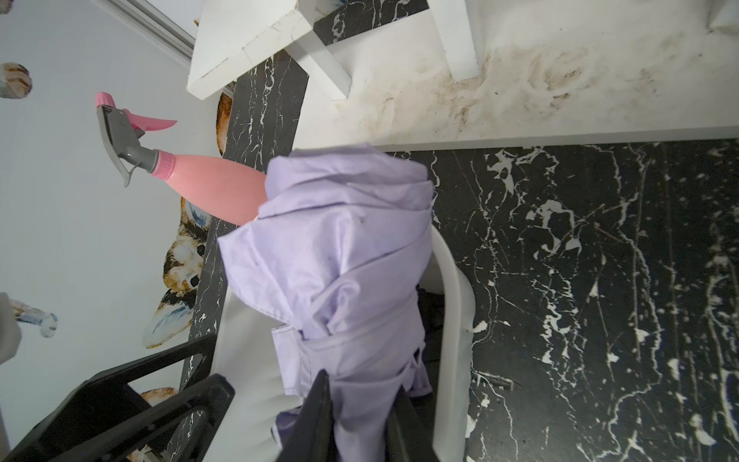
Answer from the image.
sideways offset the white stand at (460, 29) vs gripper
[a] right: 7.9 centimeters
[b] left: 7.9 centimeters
a
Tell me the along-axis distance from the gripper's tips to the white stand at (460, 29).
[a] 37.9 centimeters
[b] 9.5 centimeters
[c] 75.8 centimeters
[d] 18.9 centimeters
d
